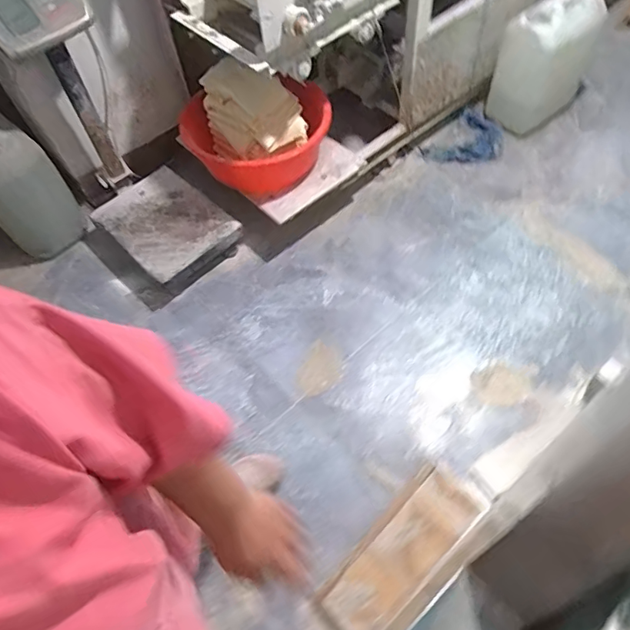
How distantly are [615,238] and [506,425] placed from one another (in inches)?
33.24

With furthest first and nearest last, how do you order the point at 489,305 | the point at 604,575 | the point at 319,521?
the point at 489,305, the point at 319,521, the point at 604,575

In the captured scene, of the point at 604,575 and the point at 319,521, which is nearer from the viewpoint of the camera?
the point at 604,575

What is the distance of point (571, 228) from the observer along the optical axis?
6.035 ft

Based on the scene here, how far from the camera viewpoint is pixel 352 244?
184.0 centimetres

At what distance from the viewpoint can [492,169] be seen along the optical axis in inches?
80.65

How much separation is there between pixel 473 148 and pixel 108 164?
139.8 centimetres

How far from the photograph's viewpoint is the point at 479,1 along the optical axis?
1763 mm

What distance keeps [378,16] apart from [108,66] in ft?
2.908

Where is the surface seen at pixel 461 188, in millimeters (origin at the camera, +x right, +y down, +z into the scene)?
(565, -490, 1987)

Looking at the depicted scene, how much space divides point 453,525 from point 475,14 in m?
1.643

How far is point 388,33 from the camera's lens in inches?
66.20

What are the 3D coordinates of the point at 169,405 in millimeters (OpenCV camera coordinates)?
(-101, 63, 361)

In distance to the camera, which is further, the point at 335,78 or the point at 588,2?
the point at 335,78

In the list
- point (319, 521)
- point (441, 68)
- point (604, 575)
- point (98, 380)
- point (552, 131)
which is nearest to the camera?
point (98, 380)

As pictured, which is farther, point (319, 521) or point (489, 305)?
point (489, 305)

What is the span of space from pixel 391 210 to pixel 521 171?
1.860 ft

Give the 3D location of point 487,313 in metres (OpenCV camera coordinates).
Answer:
(0.552, -0.004, 1.646)

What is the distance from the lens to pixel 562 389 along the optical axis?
4.882 ft

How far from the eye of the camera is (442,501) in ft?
4.256

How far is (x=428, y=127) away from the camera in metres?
2.061

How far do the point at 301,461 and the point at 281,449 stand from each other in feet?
0.216

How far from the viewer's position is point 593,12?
5.989 ft
